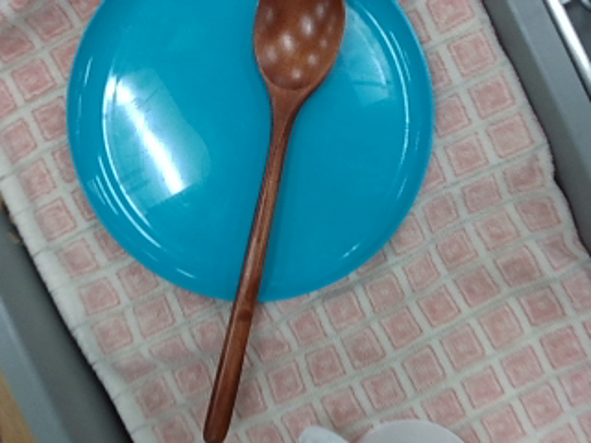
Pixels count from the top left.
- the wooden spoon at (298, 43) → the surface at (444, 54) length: 3 inches
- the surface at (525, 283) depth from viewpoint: 11 inches
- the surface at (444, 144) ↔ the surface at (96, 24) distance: 7 inches
